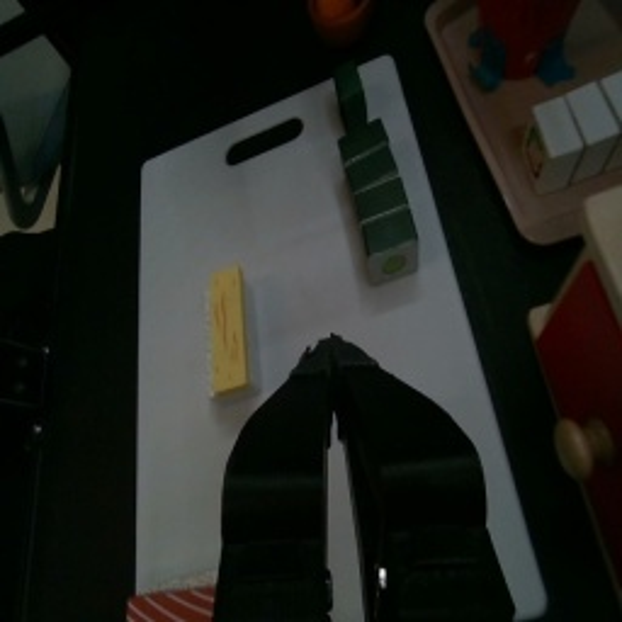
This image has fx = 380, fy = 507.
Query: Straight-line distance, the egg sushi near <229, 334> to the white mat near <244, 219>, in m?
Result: 0.10 metres
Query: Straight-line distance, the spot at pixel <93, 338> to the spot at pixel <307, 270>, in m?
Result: 0.22 metres
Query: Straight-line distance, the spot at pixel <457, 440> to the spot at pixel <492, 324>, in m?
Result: 0.22 metres
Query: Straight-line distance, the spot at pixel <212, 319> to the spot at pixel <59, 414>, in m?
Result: 0.17 metres
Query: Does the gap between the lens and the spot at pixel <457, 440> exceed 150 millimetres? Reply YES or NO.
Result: NO
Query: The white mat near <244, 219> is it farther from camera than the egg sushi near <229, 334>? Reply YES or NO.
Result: YES
